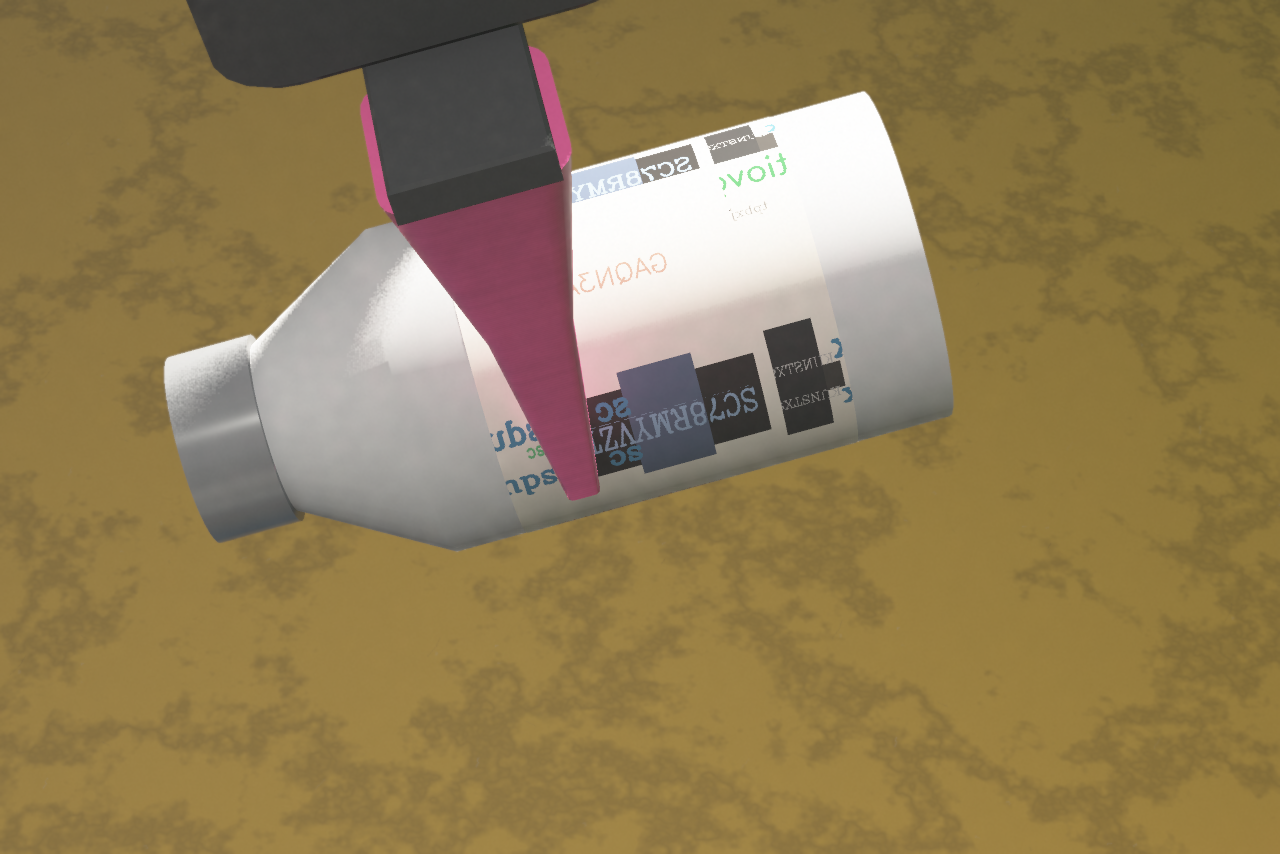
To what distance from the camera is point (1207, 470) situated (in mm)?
2031

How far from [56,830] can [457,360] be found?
4.724 feet

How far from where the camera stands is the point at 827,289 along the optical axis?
1.242ft

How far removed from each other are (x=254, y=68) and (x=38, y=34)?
6.956 feet

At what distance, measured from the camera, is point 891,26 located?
95.22 inches

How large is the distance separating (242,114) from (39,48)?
208 mm

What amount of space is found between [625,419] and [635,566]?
1555 mm

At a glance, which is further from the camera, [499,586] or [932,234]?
[932,234]

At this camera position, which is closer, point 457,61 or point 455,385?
point 457,61

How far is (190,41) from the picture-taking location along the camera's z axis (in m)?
2.355

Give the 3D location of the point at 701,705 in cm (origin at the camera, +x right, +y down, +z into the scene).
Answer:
(4.3, 19.7, 184.4)

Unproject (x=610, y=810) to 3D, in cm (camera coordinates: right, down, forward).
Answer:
(-2.0, 26.1, 177.6)

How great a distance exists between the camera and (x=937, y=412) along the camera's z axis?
39.7cm

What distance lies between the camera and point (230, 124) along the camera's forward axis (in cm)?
227.4

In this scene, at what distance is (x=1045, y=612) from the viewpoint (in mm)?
1920

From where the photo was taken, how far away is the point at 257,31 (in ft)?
1.013

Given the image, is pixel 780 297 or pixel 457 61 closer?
pixel 457 61
